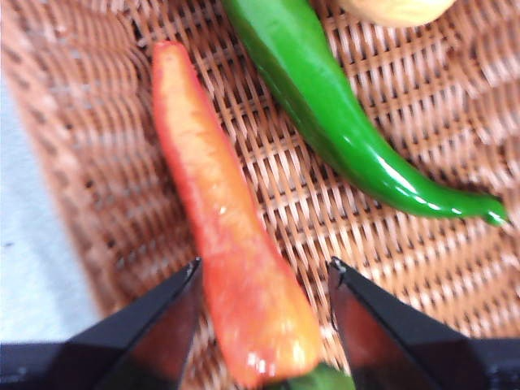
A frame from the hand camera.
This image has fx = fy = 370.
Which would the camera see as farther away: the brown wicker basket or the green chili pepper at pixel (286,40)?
the brown wicker basket

